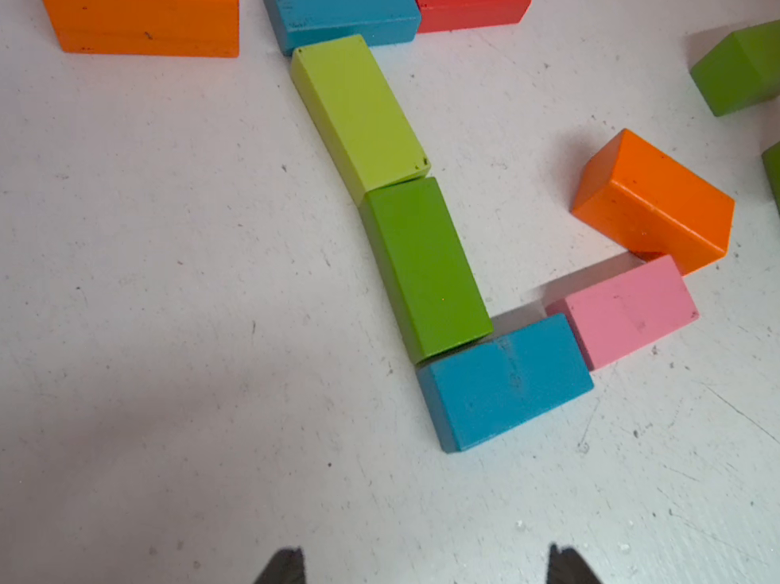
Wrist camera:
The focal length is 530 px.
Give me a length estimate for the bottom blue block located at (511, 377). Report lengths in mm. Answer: around 60 mm
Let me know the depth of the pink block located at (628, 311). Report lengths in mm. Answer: Approximately 212 mm.
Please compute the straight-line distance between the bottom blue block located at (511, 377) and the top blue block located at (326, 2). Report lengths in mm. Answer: Roughly 155 mm.
